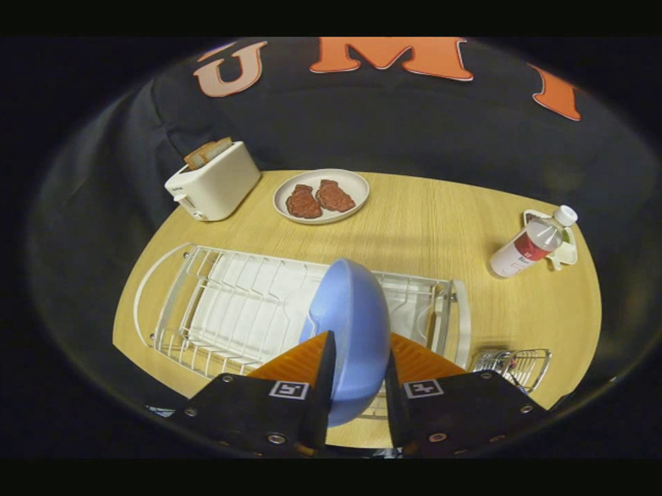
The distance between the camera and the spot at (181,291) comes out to 381 millimeters.
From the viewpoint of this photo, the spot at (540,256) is 207 millimeters away.
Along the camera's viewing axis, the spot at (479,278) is 312 millimeters out.
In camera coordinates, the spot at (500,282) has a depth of 299 millimeters.
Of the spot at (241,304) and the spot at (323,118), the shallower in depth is the spot at (241,304).
